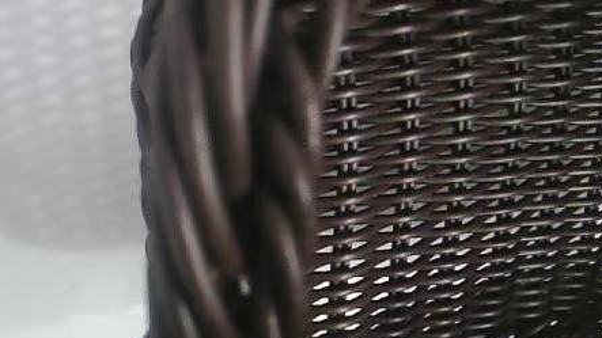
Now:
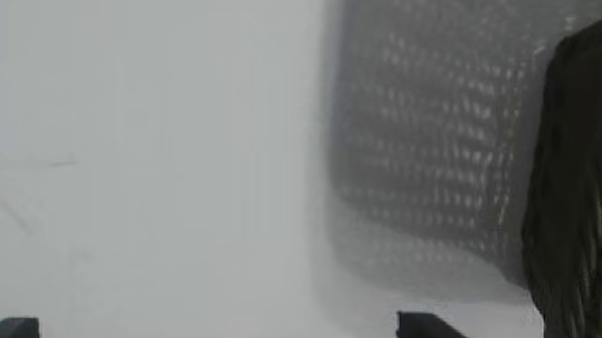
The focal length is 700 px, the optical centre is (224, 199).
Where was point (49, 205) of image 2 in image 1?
out of view
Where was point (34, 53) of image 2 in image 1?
out of view
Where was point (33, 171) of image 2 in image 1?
out of view
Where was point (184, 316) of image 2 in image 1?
out of view
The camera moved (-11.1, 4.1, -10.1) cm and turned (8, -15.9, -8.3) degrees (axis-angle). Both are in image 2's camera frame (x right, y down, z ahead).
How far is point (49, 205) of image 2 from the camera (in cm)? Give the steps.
In image 1: out of view, so can't triangulate
Estimated depth ≈ 33.2 cm
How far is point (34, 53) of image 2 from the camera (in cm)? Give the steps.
In image 1: out of view, so can't triangulate
Estimated depth ≈ 32.1 cm
